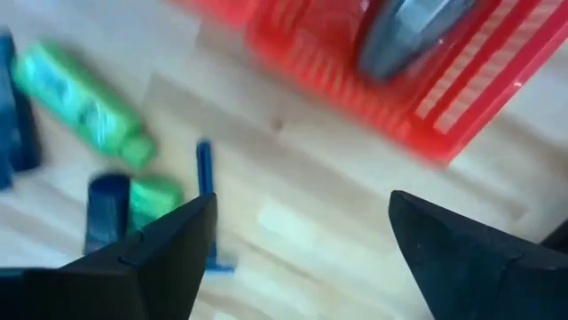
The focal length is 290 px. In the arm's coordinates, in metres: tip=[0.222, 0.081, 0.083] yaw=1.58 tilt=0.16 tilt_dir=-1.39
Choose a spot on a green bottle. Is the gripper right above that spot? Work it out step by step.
Green bottle: at (50, 76)
Going straight down, the gripper lands at: (320, 133)
Offset right in the picture ≈ -0.169 m
Offset up in the picture ≈ 0.040 m
Picture right, in the arm's axes = (cos(yaw), sin(yaw)) = (cos(1.58), sin(1.58)) = (-0.009, 1.000)
Picture up, in the arm's axes = (-sin(yaw), cos(yaw)) = (-1.000, -0.009)
Move = offset right * picture right + offset up * picture up = -0.169 * (-0.009, 1.000) + 0.040 * (-1.000, -0.009) = (-0.038, -0.169) m
Target = tip + move = (0.222, 0.081) + (-0.038, -0.169) = (0.184, -0.088) m
Distance to move = sqrt((-0.038)^2 + (-0.169)^2) = 0.173 m
Lined up (within 0.02 m)? 0.173 >= 0.02, so no
